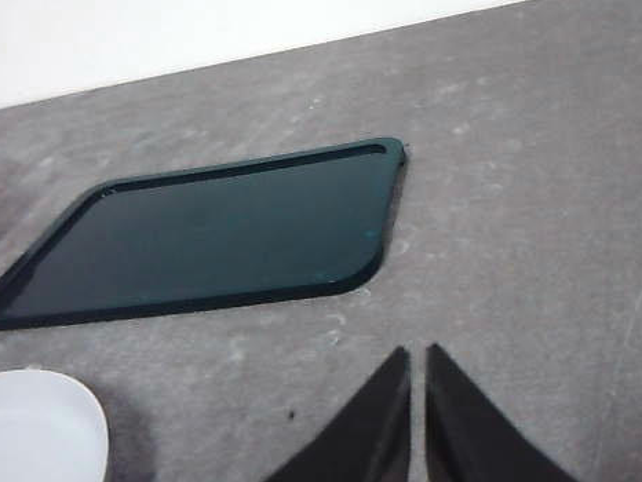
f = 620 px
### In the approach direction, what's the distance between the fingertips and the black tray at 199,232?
about 0.28 metres

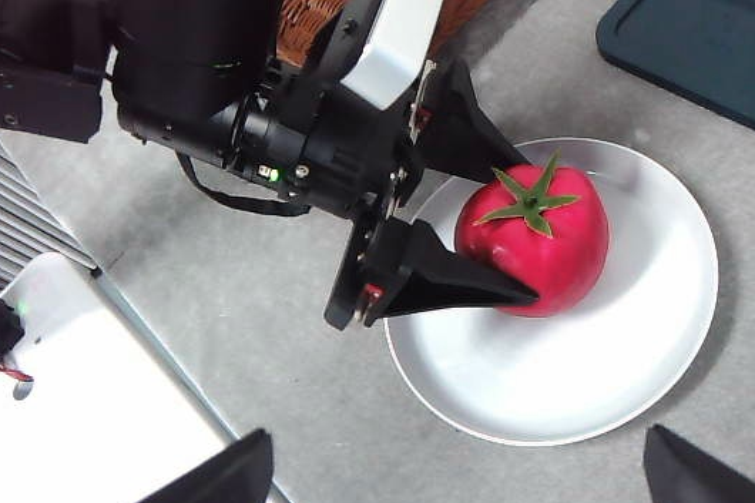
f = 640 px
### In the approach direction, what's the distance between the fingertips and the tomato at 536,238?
about 0.19 metres

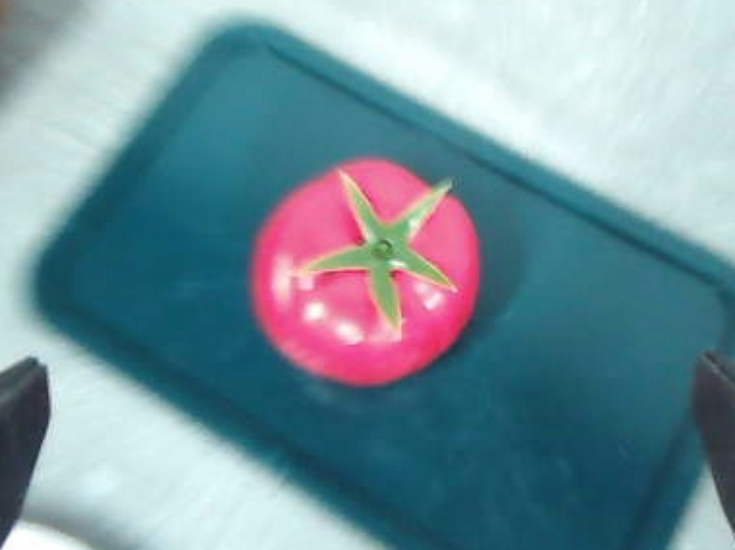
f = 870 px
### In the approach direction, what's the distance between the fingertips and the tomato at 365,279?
about 0.16 metres

